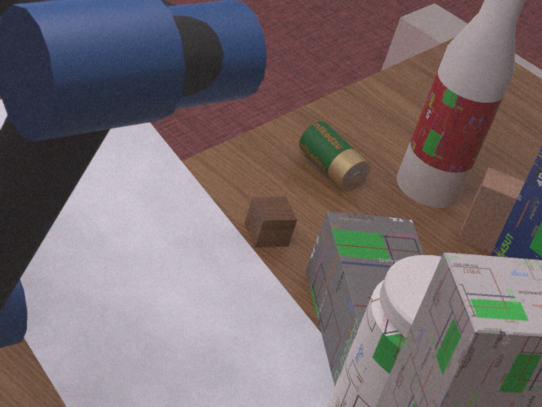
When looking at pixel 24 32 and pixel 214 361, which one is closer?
pixel 24 32

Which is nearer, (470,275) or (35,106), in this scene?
(35,106)

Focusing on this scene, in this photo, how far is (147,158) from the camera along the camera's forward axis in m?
1.078

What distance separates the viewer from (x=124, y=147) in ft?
3.549

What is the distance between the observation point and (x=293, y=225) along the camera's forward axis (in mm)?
1019

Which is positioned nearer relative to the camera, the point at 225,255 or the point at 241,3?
the point at 241,3

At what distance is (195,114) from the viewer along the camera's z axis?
2.664m

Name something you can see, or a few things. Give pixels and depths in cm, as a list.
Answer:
- battery (334, 156): 110.2 cm

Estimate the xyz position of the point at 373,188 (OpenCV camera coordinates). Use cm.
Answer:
(9.0, -1.3, 112.7)

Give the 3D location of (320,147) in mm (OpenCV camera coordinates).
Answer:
(43, -49, 1112)

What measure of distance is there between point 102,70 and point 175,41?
1.36 inches

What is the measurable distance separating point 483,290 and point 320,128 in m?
0.595

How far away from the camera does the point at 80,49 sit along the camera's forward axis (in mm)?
473

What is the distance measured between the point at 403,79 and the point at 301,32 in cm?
177.9

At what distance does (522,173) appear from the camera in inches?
47.58

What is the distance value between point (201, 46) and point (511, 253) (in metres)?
0.429

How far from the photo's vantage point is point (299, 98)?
2.814 meters

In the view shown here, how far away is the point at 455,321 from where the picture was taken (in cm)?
53.5
